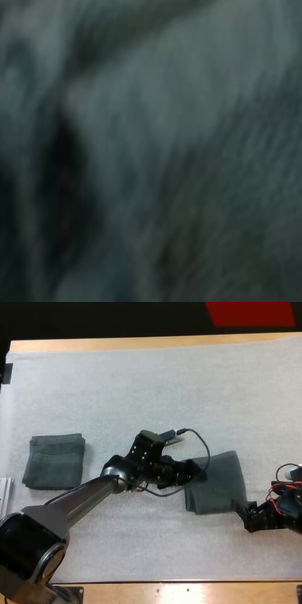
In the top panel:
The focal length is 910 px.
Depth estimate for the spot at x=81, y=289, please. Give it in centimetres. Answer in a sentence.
The distance between the lens and the spot at x=81, y=289 is 11.0cm.

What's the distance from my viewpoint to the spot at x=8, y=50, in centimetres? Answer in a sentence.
In this image, the depth of the spot at x=8, y=50 is roughly 10.2cm.

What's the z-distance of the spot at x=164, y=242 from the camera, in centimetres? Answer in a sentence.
The camera sees the spot at x=164, y=242 at a depth of 11.4cm.

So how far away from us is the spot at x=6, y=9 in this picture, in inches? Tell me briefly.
The spot at x=6, y=9 appears at a camera distance of 4.0in.

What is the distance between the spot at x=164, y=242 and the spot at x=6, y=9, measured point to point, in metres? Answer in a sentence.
In the real scene, the spot at x=164, y=242 and the spot at x=6, y=9 are separated by 0.034m, point to point.

